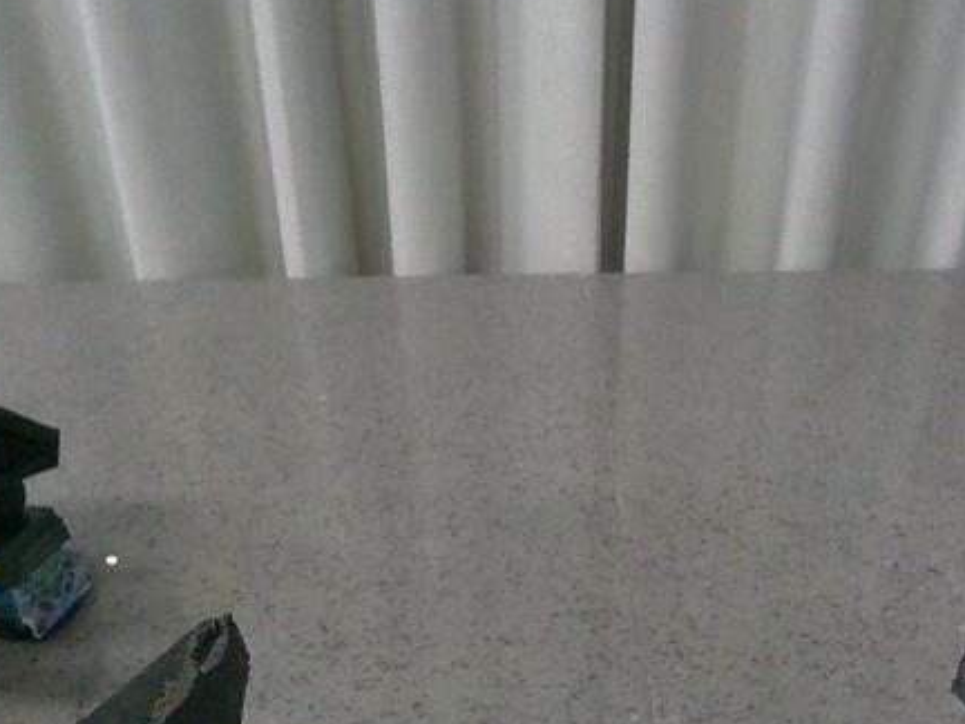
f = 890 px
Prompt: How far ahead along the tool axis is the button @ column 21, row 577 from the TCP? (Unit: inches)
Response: 6.5

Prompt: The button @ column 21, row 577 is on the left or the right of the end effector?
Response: left

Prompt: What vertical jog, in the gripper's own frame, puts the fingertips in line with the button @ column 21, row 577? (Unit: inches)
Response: down: 5.0

